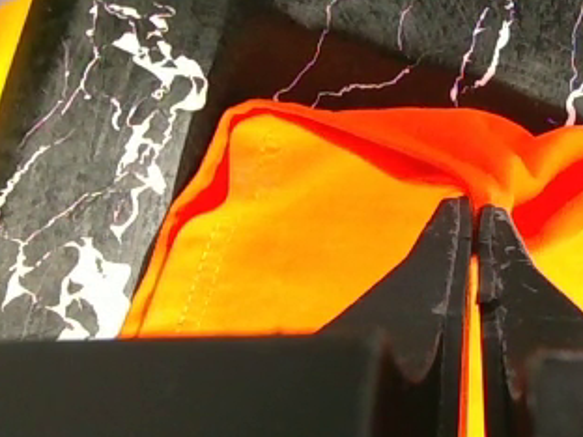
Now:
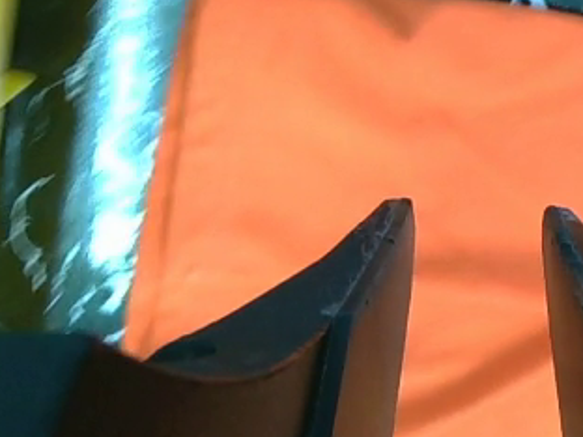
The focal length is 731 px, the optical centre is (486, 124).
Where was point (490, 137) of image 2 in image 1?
hidden
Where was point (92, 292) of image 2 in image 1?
out of view
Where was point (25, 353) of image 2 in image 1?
on the gripper
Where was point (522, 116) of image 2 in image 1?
hidden
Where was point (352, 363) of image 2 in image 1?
on the gripper
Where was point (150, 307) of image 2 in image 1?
out of view
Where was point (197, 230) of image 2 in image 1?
hidden
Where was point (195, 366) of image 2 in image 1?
on the gripper
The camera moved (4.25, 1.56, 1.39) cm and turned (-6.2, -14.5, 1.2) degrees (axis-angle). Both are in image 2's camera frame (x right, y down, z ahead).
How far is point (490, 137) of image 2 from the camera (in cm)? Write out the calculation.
Same point in image 1: hidden, so can't triangulate
Estimated depth ≈ 26.1 cm
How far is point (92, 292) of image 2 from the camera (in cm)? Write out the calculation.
Same point in image 1: out of view, so can't triangulate
Estimated depth ≈ 25.1 cm
